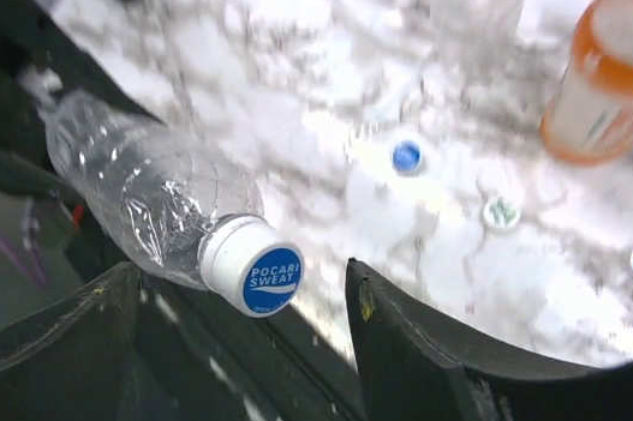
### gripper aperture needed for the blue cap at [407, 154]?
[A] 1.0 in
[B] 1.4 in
[A] 1.0 in

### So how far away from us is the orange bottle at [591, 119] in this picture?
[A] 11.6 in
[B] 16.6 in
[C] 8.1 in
[A] 11.6 in

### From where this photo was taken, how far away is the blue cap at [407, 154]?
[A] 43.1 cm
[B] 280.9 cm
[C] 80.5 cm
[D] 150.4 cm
[A] 43.1 cm

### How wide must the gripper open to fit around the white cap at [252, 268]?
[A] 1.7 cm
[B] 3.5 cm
[B] 3.5 cm

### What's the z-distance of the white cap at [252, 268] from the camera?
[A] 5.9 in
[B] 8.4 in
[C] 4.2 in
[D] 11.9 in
[A] 5.9 in

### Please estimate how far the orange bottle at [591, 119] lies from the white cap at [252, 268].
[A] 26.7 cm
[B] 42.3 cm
[A] 26.7 cm

